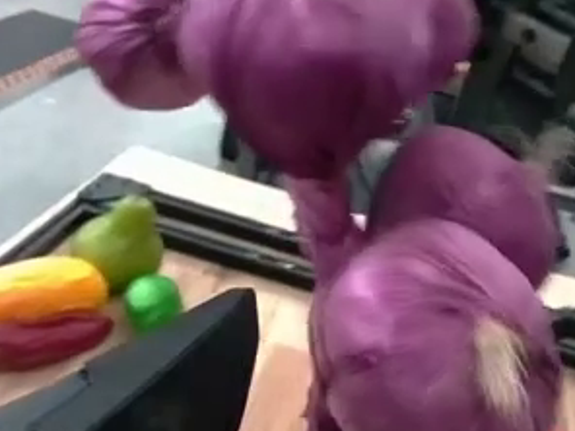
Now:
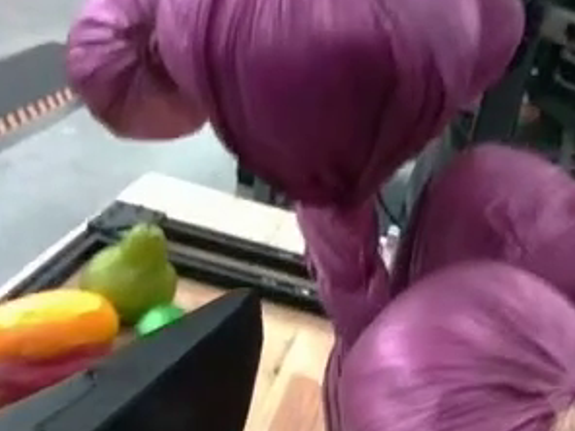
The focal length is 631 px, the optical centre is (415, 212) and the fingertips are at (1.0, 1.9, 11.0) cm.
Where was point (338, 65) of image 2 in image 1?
[323, 71]
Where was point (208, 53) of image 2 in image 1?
[224, 61]
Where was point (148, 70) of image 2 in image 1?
[156, 50]
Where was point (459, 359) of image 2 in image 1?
[411, 290]
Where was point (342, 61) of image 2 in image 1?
[326, 68]
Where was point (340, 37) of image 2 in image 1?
[325, 53]
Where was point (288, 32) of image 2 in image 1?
[286, 49]
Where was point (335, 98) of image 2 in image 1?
[319, 97]
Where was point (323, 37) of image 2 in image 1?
[312, 53]
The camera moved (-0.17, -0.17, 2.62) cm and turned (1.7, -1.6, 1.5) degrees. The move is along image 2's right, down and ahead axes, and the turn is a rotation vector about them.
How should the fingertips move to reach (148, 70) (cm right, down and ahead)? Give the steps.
Same point in image 1: (156, 50)
Lens distortion: small
With the camera's turn undone = (156, 50) rotated by (-1.7, 1.6, -1.5) degrees = (174, 78)
Shift in x = 174 - 148 = 26 px
Pixels from centre = 174 - 415 = -241 px
Depth = (focal length * move right - pixels from centre * move ahead) / shift = (631 * (-0.17) - (-241) * 2.62) / 26 = (-107.27 - (-631.42)) / 26 = 524.15 / 26 = 20.2 cm
Right of the camera = (x - centre x) * depth / focal length = (148 - 415) * 20.2 / 631 = -8.5 cm
Down from the camera = (y - centre y) * depth / focal length = (70 - 212) * 20.2 / 631 = -4.5 cm
Offset = (right, down, depth) - fingertips = (-8.5, -4.5, 20.2) - (1.0, 1.9, 11.0) = (-9.5, -6.4, 9.2) cm
Between the fingers? no
